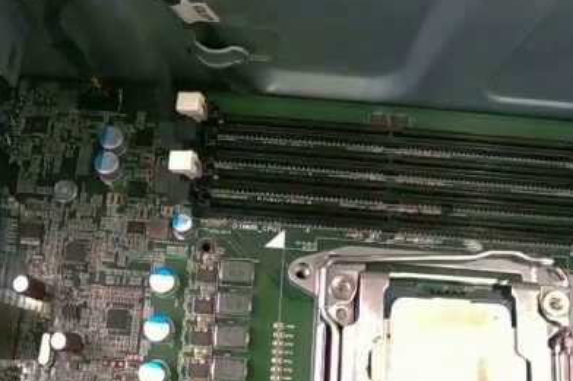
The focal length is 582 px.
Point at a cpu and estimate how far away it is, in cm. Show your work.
Pixel: (448, 367)
Edges: (385, 369), (527, 373)
Size in pixels = sqrt((527 - 385)^2 + (373 - 369)^2) = 142 px
True size ≈ 4.5 cm
Depth = focal length * true size / size in pixels = 582 * 4.5 / 142 = 18.4 cm
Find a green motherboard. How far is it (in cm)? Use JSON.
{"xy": [81, 317], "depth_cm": 18.8}
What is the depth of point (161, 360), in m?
0.182
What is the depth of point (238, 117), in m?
0.202
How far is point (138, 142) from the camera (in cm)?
20.3
